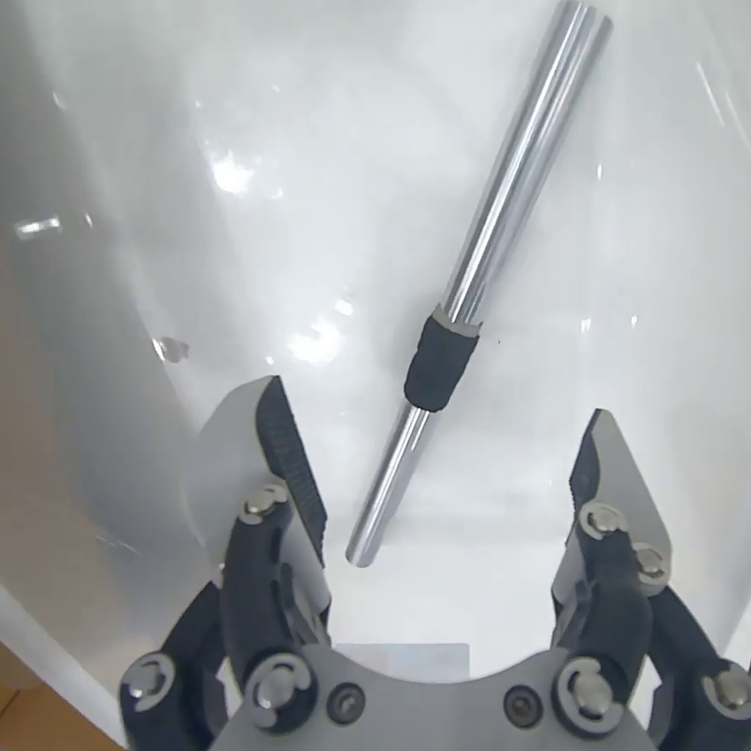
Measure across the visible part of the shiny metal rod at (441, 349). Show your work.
Real span ≈ 22.8 cm
Edge pixels: (351, 560), (589, 5)
Span in the image = √((589 - 351)² + (560 - 5)²) = 604 px
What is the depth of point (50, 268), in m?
0.129
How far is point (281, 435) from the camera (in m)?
0.113
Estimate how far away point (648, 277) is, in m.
0.151
